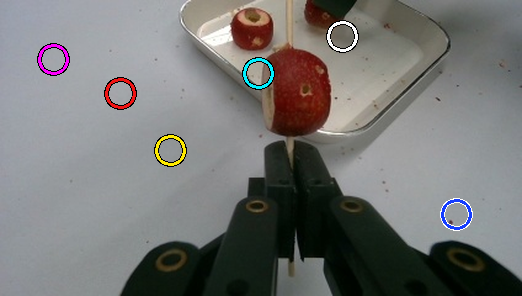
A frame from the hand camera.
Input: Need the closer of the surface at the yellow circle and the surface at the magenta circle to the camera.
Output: surface at the yellow circle
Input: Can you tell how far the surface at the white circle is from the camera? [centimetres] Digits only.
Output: 20.4
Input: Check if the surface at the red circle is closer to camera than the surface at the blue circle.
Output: no
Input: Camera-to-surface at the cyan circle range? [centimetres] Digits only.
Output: 17.6
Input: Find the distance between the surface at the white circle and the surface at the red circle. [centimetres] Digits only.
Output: 16.3
